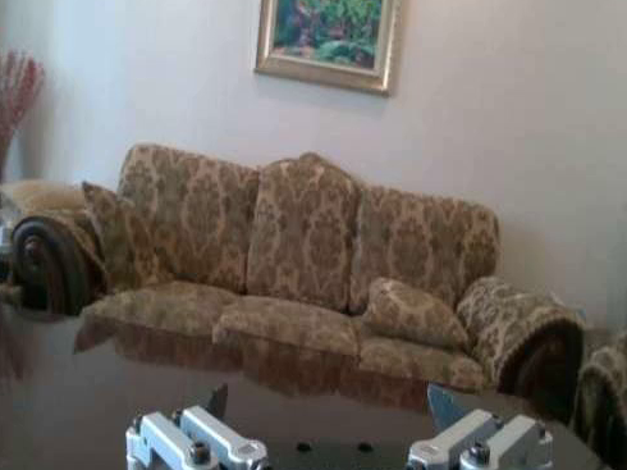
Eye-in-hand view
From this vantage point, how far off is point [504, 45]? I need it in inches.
97.3 in or so.
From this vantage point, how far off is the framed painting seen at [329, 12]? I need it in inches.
97.5 in or so.
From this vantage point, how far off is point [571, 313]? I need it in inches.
61.2 in or so.
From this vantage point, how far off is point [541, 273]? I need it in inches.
98.1 in or so.
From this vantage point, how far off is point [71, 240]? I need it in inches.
65.4 in or so.
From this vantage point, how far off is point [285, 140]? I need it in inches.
99.3 in or so.
